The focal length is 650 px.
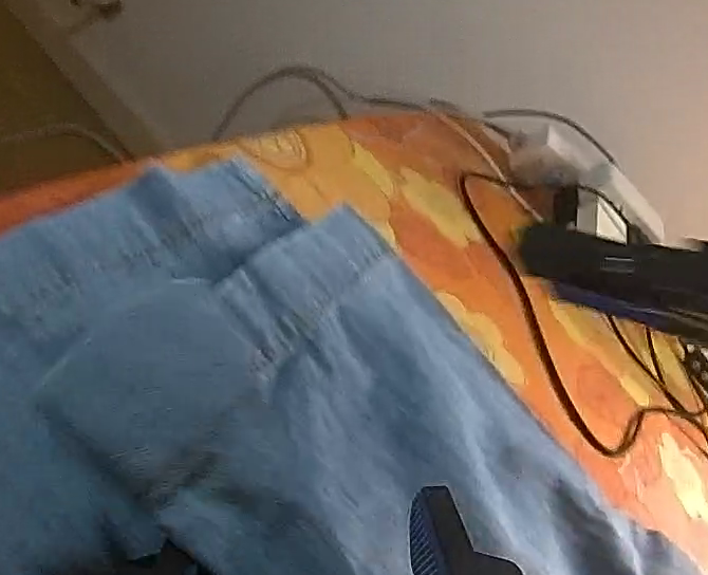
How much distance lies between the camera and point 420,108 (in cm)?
64.6

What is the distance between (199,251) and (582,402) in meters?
0.24

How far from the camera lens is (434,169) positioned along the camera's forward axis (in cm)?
44.5

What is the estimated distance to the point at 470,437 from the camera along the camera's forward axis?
0.716 ft

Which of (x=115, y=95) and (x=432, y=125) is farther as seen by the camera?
(x=115, y=95)

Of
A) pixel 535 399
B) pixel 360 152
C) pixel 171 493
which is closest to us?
pixel 171 493

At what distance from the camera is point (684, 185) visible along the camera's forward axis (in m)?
0.55

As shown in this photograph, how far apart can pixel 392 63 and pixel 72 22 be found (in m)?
0.48

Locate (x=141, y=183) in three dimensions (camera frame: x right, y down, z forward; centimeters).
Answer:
(-7.2, -3.6, 21.2)

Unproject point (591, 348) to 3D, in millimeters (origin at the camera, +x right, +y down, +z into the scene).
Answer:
(157, 38, 411)

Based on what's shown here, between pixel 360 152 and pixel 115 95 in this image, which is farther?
pixel 115 95

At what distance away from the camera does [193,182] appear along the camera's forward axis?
0.23 m

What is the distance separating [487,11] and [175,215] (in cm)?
48.5

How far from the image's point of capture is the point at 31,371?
141 mm

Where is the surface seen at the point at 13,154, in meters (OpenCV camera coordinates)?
(-0.391, -0.159, 0.673)

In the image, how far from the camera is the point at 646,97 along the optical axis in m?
0.55

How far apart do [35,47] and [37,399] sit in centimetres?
87.5

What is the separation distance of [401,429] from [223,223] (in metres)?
0.09

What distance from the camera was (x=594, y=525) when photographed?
0.23m

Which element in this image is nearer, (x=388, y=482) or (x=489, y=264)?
(x=388, y=482)

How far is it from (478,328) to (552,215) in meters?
0.24

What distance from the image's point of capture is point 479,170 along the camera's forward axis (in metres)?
0.50

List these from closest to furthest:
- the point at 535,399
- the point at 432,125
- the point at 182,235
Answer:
the point at 182,235 < the point at 535,399 < the point at 432,125
